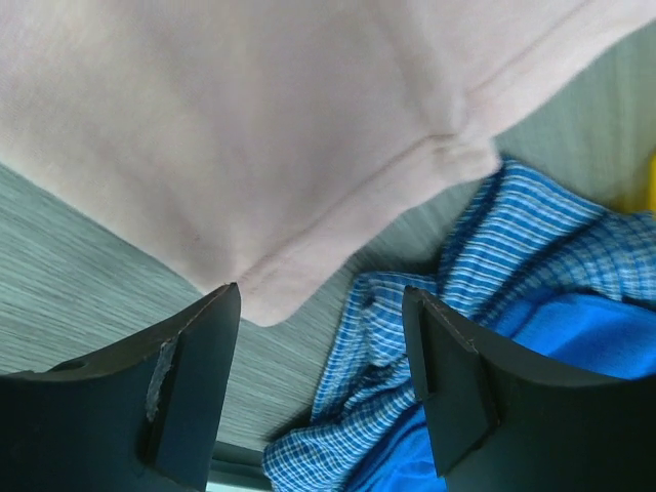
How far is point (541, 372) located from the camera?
0.069 m

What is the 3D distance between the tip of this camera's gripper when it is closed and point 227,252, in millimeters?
43

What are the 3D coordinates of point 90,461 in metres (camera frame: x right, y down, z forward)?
(-0.037, 0.034, 0.062)

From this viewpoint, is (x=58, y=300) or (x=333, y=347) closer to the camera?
(x=58, y=300)

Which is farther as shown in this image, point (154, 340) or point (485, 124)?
point (485, 124)

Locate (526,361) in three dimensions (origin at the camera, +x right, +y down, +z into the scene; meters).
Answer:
(0.038, 0.022, 0.077)

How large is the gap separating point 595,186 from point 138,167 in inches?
8.92

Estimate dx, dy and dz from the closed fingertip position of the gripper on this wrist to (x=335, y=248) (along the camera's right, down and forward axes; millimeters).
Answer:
(6, -17, 32)

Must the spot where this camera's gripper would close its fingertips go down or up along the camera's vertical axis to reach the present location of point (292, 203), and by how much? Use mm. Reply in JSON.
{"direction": "up", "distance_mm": 35}

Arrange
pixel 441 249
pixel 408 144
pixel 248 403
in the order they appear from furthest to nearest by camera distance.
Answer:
1. pixel 248 403
2. pixel 441 249
3. pixel 408 144

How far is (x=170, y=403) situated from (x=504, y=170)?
6.23 inches

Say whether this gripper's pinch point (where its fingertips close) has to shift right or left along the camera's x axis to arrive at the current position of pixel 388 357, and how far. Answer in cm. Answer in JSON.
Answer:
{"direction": "right", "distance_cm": 3.2}

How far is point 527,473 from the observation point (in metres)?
0.066

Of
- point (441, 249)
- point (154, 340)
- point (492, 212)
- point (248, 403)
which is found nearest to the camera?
point (154, 340)

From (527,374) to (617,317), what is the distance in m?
0.205

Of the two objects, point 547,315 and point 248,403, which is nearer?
point 547,315

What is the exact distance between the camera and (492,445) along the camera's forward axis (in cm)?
7.3

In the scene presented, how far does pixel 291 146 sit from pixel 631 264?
0.607ft

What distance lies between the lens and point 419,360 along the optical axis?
130 millimetres

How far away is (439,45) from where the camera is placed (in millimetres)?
135

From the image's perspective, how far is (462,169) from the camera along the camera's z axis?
17.3cm

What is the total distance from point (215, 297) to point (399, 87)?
95 millimetres

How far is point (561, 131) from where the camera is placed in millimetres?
183

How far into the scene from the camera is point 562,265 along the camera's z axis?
0.210m

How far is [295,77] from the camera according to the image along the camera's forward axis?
12.7 cm

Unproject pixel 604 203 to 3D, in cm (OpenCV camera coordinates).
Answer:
(16.1, -2.5, 23.3)

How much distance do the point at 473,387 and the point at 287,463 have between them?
0.688ft
